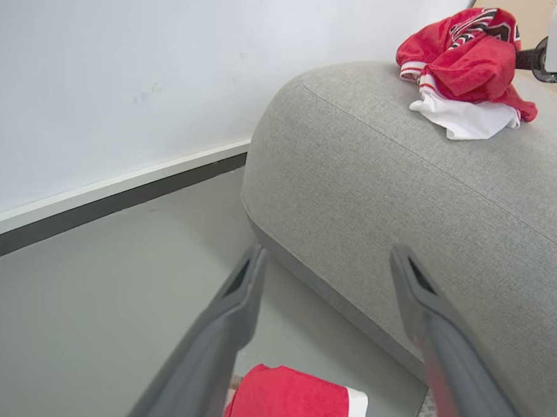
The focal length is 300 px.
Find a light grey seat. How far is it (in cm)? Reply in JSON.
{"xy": [516, 211], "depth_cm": 30.7}
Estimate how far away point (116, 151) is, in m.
0.487
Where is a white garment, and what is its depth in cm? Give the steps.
Position in the image: (472, 121)
Edges: (410, 107), (503, 127)
Span in pixels = √((503 − 410)² + (127 − 107)²) = 95 px
Actual span ≈ 11.7 cm
Depth = focal length × actual span ÷ span in pixels = 300 × 11.7 ÷ 95 = 36.9 cm
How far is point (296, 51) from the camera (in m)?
0.677
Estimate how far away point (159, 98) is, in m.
0.491
